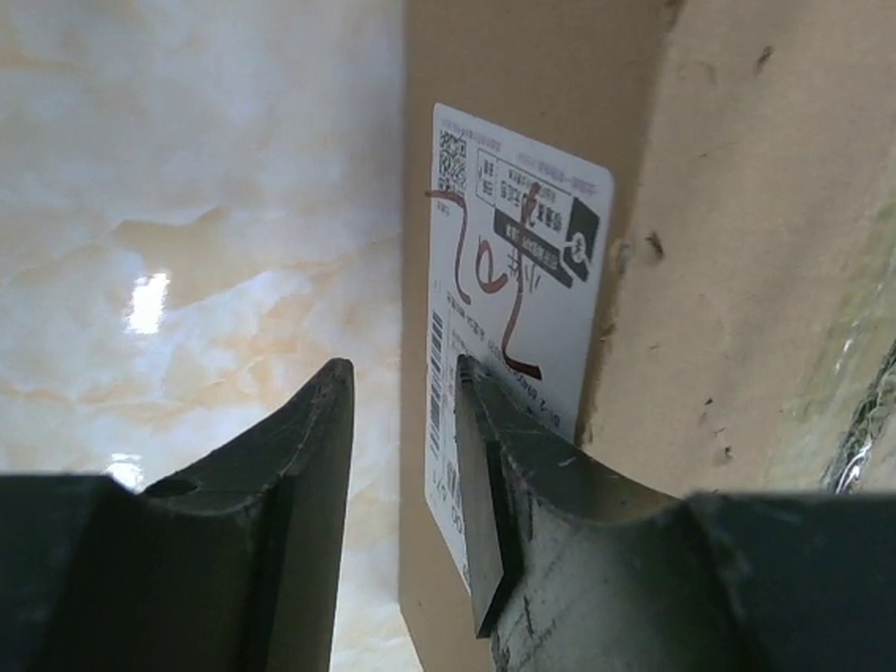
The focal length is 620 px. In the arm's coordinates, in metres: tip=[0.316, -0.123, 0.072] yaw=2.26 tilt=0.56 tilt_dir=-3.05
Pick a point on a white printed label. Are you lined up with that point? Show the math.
White printed label: at (522, 209)
Where the gripper would land: (343, 285)
Error right in the picture: about 0.018 m
Error up in the picture: about 0.044 m
Picture right, in the arm's axes = (cos(yaw), sin(yaw)) = (cos(2.26), sin(2.26)) = (-0.636, 0.772)
Picture up, in the arm's axes = (-sin(yaw), cos(yaw)) = (-0.772, -0.636)
Move = error right * picture right + error up * picture up = 0.018 * (-0.636, 0.772) + 0.044 * (-0.772, -0.636) = (-0.045, -0.014) m
Target = tip + move = (0.316, -0.123) + (-0.045, -0.014) = (0.271, -0.137) m
Distance to move = sqrt((-0.045)^2 + (-0.014)^2) = 0.047 m
Lined up (within 0.02 m)? 0.047 >= 0.02, so no
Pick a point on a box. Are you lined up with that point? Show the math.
Box: at (680, 71)
Where the gripper would land: (343, 285)
Error right in the picture: about 0.026 m
Error up in the picture: about 0.071 m
Picture right, in the arm's axes = (cos(yaw), sin(yaw)) = (cos(2.26), sin(2.26)) = (-0.636, 0.772)
Picture up, in the arm's axes = (-sin(yaw), cos(yaw)) = (-0.772, -0.636)
Move = error right * picture right + error up * picture up = 0.026 * (-0.636, 0.772) + 0.071 * (-0.772, -0.636) = (-0.071, -0.025) m
Target = tip + move = (0.316, -0.123) + (-0.071, -0.025) = (0.245, -0.148) m
Distance to move = sqrt((-0.071)^2 + (-0.025)^2) = 0.075 m
Lined up (within 0.02 m)? 0.075 >= 0.02, so no
